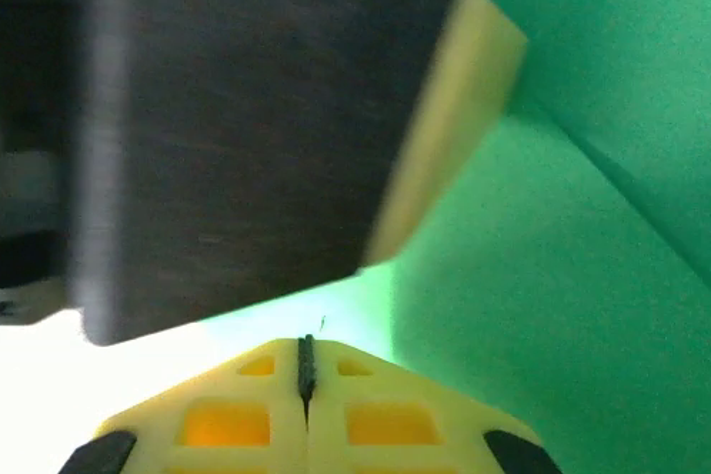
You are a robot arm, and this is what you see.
left/right distance from the fingertips to the green sheet at (576, 289)
Answer in inches. Positive means left.
Answer: -1.6
To aim at the green sheet at (576, 289), must I shift up or down in what my camera sees?
Answer: up
